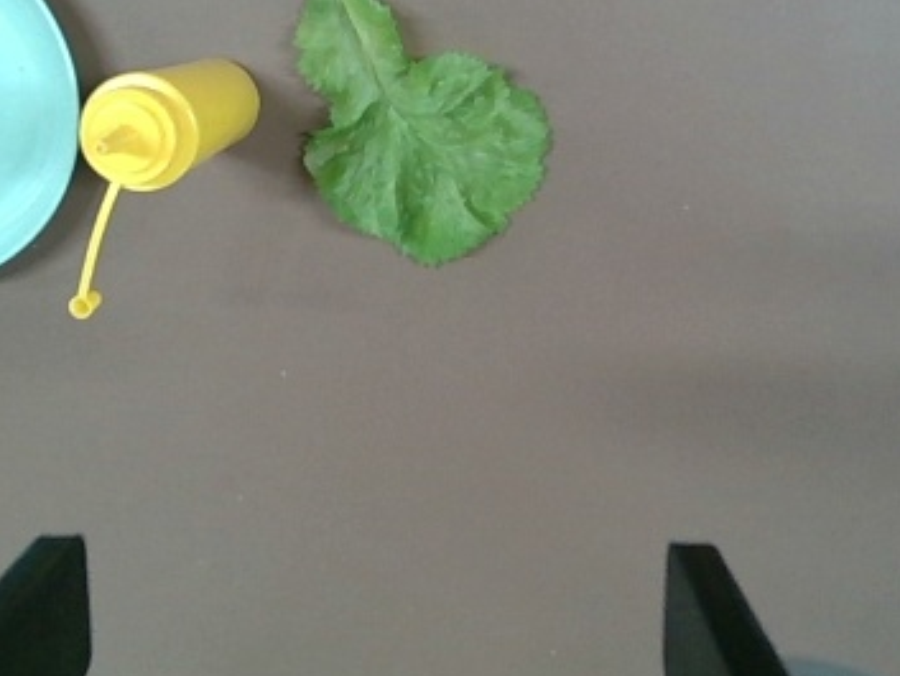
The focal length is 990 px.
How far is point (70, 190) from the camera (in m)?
0.542
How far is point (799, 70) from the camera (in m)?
0.518
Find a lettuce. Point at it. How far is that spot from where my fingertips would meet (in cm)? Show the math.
Where the fingertips would meet: at (384, 565), depth ~ 16.4 cm
Lettuce: at (416, 139), depth ~ 52.4 cm
Forward = object depth - fingertip depth = 52.4 - 16.4 = 36.0 cm
Right of the fingertips ~ -0.7 cm
Down from the fingertips ~ -9.5 cm
Total distance = sqrt(forward**2 + right**2 + down**2) = sqrt(36.0**2 + (-0.7)**2 + (-9.5)**2) = 37.2 cm
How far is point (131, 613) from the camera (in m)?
0.598
